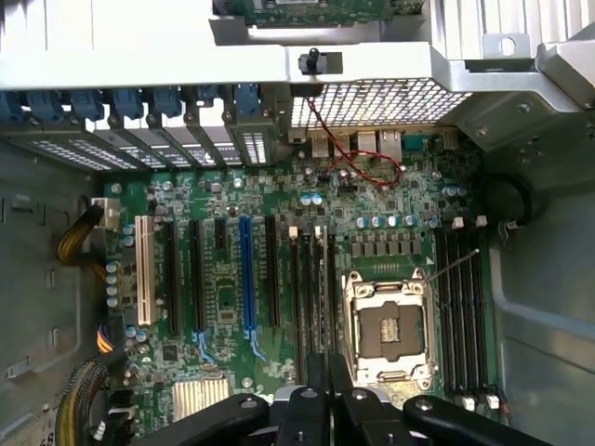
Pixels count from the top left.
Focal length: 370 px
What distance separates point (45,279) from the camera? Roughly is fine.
~9 inches.

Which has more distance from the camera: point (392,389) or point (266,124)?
Point (392,389).

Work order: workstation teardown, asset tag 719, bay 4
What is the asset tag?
The asset tag is 719.

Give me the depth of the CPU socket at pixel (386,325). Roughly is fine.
~12 inches.

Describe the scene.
The view looks down into an open metal computer case holding a green circuit board with expansion slots, memory slots and a CPU socket. Bundled cables run along the left side, and a thin red wire lies near the vented panel at the back. Dark gripper parts reach in from the bottom edge.

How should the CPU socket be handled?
Avoid touching its contacts, and ground yourself first to prevent static damage.

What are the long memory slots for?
They hold RAM modules and connect them to the motherboard.

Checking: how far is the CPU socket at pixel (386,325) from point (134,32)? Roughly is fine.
~13 inches.

